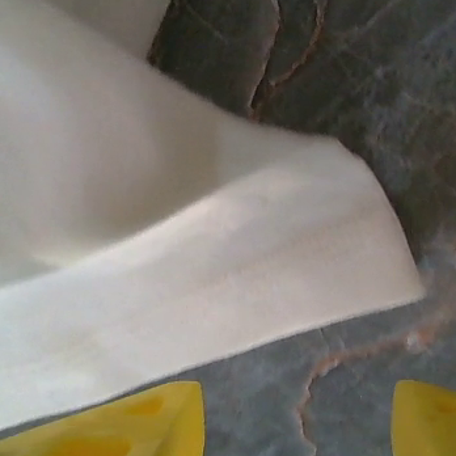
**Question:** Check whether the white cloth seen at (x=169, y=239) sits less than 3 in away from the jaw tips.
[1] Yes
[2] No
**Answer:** 1

